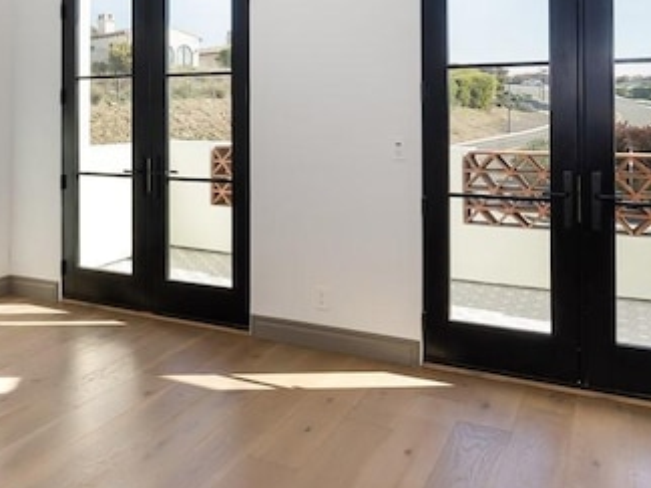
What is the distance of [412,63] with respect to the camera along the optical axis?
12.7 feet

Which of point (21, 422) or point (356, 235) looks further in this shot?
point (356, 235)

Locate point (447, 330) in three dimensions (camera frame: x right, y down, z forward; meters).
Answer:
(0.65, 0.46, 4.05)

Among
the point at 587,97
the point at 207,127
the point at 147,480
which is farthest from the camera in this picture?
the point at 207,127

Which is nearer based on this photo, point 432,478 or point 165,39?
point 432,478

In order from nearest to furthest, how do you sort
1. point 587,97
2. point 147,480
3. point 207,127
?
point 147,480
point 587,97
point 207,127

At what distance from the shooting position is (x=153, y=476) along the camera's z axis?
8.81 ft

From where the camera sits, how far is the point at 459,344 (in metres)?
4.04

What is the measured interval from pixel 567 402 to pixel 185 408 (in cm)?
188

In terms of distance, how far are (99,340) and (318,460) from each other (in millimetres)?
1918

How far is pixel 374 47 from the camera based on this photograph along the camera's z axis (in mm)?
3917

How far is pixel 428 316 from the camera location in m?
4.07

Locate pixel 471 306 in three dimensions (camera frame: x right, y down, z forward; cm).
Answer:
(77, 32, 400)

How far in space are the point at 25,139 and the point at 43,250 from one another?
2.87ft

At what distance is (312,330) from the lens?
4.30 meters

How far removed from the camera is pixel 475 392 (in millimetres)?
3773

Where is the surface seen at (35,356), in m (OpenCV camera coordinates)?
(-1.70, 0.66, 3.87)

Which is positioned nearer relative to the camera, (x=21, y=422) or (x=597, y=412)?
(x=21, y=422)

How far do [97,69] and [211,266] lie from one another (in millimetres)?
1689

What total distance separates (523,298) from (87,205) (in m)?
3.03

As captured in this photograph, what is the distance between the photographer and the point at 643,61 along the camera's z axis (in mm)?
3506

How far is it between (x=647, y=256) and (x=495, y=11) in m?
1.45

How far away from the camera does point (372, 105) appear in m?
3.97
